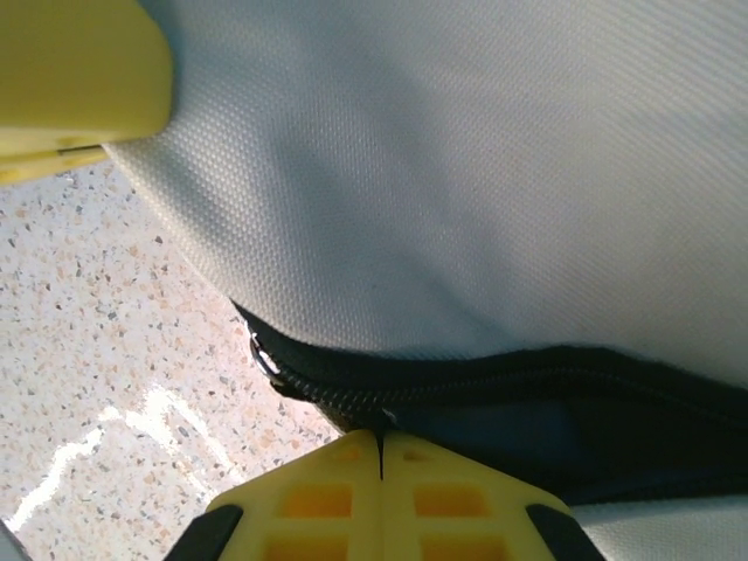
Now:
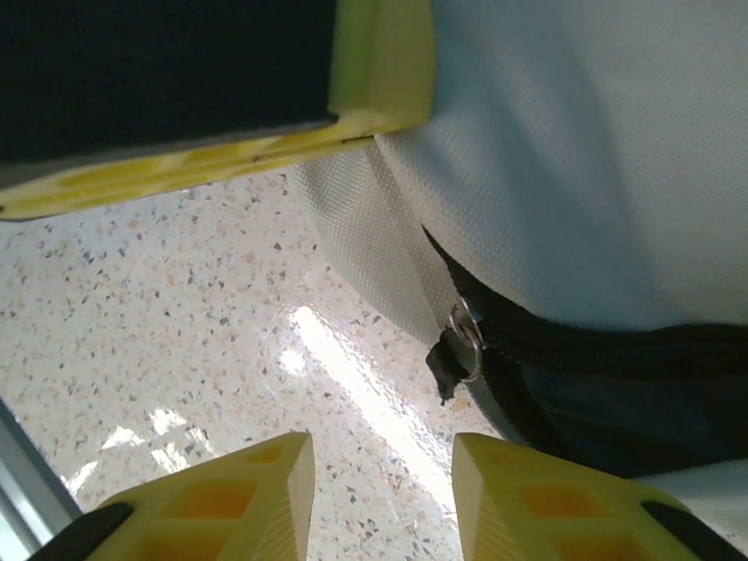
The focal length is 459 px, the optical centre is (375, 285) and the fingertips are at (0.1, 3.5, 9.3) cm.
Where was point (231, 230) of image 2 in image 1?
[115, 222]
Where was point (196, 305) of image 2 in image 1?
[86, 299]
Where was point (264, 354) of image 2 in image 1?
[151, 350]
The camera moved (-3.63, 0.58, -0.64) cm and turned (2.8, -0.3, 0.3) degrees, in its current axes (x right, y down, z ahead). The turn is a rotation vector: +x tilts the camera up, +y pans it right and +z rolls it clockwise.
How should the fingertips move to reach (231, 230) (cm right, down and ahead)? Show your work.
Same point in image 1: (115, 222)
Lens distortion: small
With the camera's turn undone = (115, 222) rotated by (-2.8, 0.3, -0.3) degrees = (119, 246)
Shift in x = 119 - 231 = -112 px
Pixels from centre = 119 - 375 = -256 px
Depth = (focal length * move right - pixels from centre * move ahead) / shift = (459 * (-3.63) - (-256) * (-0.64)) / (-112) = (-1666.17 - 163.84) / (-112) = -1830.01 / (-112) = 16.3 cm
Right of the camera = (x - centre x) * depth / focal length = (231 - 375) * 16.3 / 459 = -5.1 cm
Down from the camera = (y - centre y) * depth / focal length = (230 - 285) * 16.3 / 459 = -2.0 cm
From the fingertips = (right, down, depth) - fingertips = (-5.1, -2.0, 16.3) - (0.1, 3.5, 9.3) = (-5.2, -5.5, 7.0) cm
Between the fingers? no
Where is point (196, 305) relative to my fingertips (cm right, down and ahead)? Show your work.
Same point in image 1: (86, 299)
Lens distortion: small
With the camera's turn undone = (86, 299) rotated by (-2.8, 0.3, -0.3) degrees = (89, 323)
Shift in x = 89 - 196 = -107 px
Pixels from centre = 89 - 375 = -286 px
Depth = (focal length * move right - pixels from centre * move ahead) / shift = (459 * (-3.63) - (-286) * (-0.64)) / (-107) = (-1666.17 - 183.04) / (-107) = -1849.21 / (-107) = 17.3 cm
Right of the camera = (x - centre x) * depth / focal length = (196 - 375) * 17.3 / 459 = -6.7 cm
Down from the camera = (y - centre y) * depth / focal length = (305 - 285) * 17.3 / 459 = 0.8 cm
From the fingertips = (right, down, depth) - fingertips = (-6.7, 0.8, 17.3) - (0.1, 3.5, 9.3) = (-6.8, -2.7, 8.0) cm
Between the fingers? no
